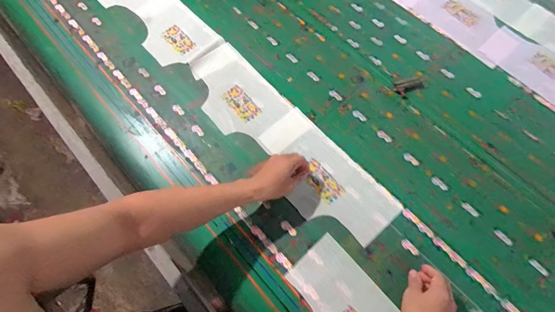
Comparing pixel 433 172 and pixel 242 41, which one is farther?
pixel 242 41

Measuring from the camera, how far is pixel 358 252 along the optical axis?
1.923ft

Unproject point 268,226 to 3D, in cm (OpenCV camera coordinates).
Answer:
(-1.8, 14.5, 60.5)

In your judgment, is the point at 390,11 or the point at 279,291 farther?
the point at 390,11

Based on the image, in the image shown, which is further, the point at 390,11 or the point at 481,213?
the point at 390,11

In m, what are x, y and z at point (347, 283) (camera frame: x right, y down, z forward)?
(0.133, 0.243, 0.566)

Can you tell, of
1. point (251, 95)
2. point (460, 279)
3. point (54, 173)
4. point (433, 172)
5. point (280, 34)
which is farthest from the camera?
point (54, 173)

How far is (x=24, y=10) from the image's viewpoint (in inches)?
33.83

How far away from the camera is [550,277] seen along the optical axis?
0.567 meters

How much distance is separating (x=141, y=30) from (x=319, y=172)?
59.5 centimetres

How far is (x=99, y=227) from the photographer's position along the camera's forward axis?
14.61 inches

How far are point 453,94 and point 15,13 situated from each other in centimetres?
122.4

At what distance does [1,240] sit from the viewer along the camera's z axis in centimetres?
24.7

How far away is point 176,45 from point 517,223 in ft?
2.874

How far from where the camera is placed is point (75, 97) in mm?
770

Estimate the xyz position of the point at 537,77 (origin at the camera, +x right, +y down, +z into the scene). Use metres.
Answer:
(0.633, -0.191, 0.723)

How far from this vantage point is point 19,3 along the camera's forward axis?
0.847 meters

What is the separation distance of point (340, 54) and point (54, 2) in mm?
809

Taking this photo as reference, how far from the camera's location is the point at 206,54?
75.6 cm

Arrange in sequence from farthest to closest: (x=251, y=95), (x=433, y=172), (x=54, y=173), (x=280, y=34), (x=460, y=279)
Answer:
(x=54, y=173) > (x=280, y=34) > (x=251, y=95) > (x=433, y=172) > (x=460, y=279)

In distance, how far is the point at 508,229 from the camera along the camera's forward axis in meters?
0.595

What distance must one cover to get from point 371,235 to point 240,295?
0.922 ft

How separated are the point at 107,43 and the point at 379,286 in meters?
0.854
